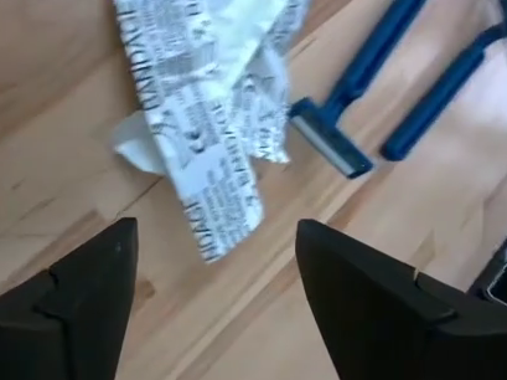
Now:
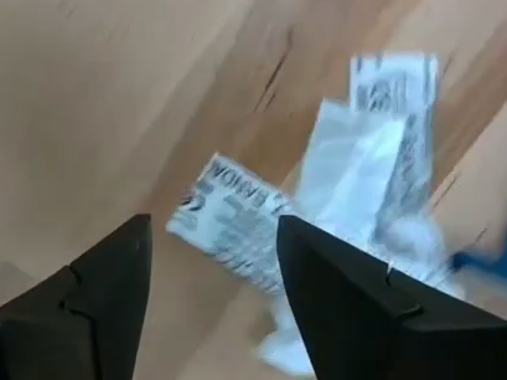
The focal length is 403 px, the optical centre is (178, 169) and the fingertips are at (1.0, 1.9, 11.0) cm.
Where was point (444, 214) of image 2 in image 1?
[295, 70]
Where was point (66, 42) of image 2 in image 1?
out of view
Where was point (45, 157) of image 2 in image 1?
out of view
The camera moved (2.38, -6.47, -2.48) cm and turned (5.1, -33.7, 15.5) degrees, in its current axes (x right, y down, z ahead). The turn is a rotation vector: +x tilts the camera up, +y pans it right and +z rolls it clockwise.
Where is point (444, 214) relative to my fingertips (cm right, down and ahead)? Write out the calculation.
In image 1: (295, 70)
Lens distortion: small
Without the rotation = (295, 70) rotated by (-5.1, 33.7, -15.5) degrees = (593, -6)
Disparity in y = -6 - 214 = -220 px
Pixels from centre = -6 - 169 = -175 px
Depth = (focal length · move down - pixels from centre · move ahead) / disparity = (403 · (-6.47) - (-175) · (-2.48)) / (-220) = (-2607.41 - 434) / (-220) = -3041.41 / (-220) = 13.8 cm
Right of the camera = (x - centre x) · depth / focal length = (444 - 178) · 13.8 / 403 = 9.1 cm
Down from the camera = (y - centre y) · depth / focal length = (214 - 169) · 13.8 / 403 = 1.5 cm
From the fingertips = (right, down, depth) - fingertips = (9.1, 1.5, 13.8) - (1.0, 1.9, 11.0) = (8.1, -0.4, 2.8) cm
If I closed now, would that point be between the fingertips? no
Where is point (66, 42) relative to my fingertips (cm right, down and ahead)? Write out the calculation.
In image 1: out of view, so can't triangulate
Estimated depth ≈ 11.7 cm
Right of the camera = (x - centre x) · depth / focal length = (66 - 178) · 11.7 / 403 = -3.3 cm
Down from the camera = (y - centre y) · depth / focal length = (42 - 169) · 11.7 / 403 = -3.7 cm
From the fingertips = (right, down, depth) - fingertips = (-3.3, -3.7, 11.7) - (1.0, 1.9, 11.0) = (-4.3, -5.6, 0.7) cm
If I closed now, would that point be between the fingertips? no
